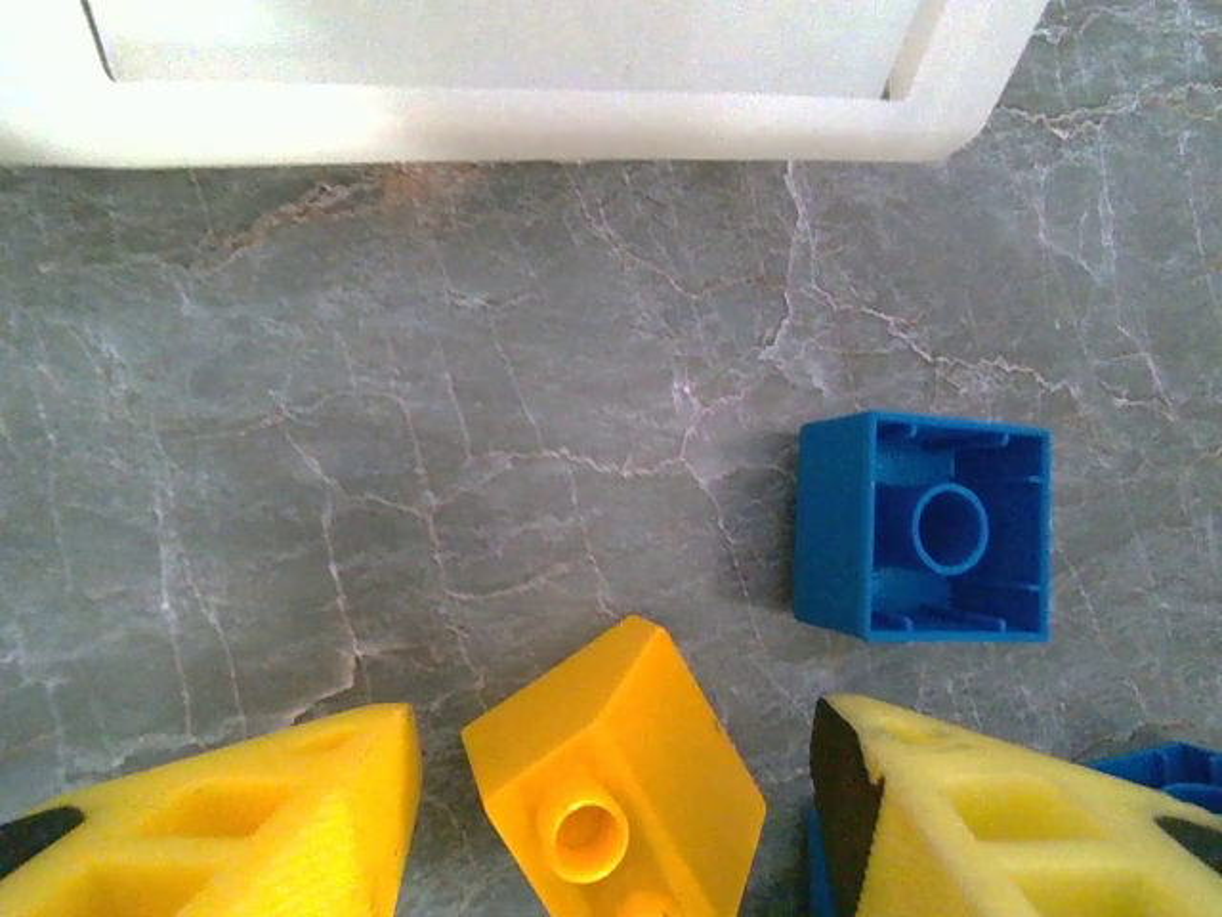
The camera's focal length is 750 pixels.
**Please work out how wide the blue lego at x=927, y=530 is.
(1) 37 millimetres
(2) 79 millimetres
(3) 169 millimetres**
(1) 37 millimetres

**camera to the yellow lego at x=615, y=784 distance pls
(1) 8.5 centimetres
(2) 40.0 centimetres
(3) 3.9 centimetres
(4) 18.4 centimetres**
(1) 8.5 centimetres

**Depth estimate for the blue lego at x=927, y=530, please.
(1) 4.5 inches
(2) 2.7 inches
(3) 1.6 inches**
(1) 4.5 inches

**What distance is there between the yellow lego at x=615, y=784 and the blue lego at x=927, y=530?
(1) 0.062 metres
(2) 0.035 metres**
(1) 0.062 metres

